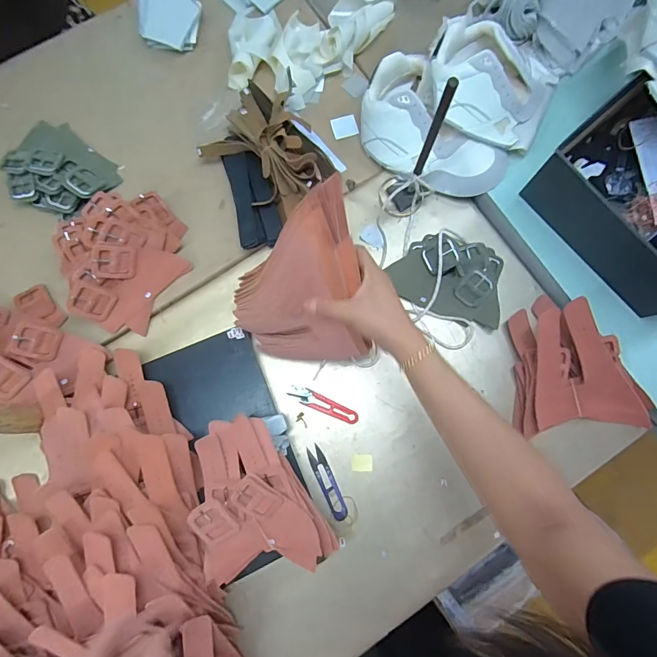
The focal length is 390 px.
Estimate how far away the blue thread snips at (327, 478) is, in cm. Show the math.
Edge pixels: (314, 445), (346, 518)
Real size ≈ 10.8 cm
Apparent size = √((346 − 314)² + (518 − 445)²) = 80 px
Distance from the camera = focal length × real size ÷ apparent size = 390 × 10.8 ÷ 80 = 52.6 cm
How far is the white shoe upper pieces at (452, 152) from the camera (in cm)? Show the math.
Edge pixels: (379, 62), (488, 191)
Real size ≈ 25.4 cm
Apparent size = √((488 − 379)² + (191 − 62)²) = 169 px
Distance from the camera = focal length × real size ÷ apparent size = 390 × 25.4 ÷ 169 = 58.6 cm
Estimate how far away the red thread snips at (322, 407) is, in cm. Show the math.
Edge pixels: (291, 390), (358, 420)
Real size ≈ 10.3 cm
Apparent size = √((358 − 291)² + (420 − 390)²) = 73 px
Distance from the camera = focal length × real size ÷ apparent size = 390 × 10.3 ÷ 73 = 55.0 cm
